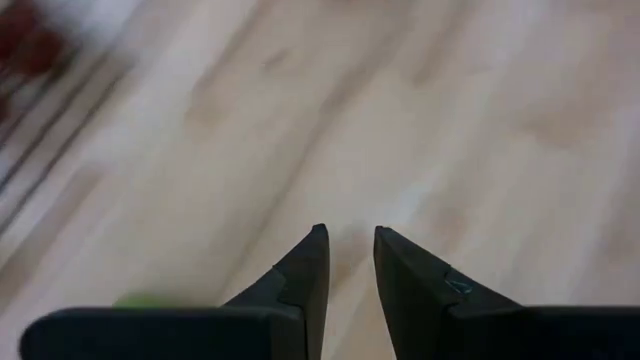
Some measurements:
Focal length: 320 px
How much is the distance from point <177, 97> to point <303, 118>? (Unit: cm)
11.4 centimetres.
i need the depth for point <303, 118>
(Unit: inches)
11.0 inches.
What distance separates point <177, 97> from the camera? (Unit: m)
0.286 metres.
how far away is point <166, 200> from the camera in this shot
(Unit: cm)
27.0 centimetres.
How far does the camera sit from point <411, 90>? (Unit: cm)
28.3 centimetres.
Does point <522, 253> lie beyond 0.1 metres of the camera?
Yes.
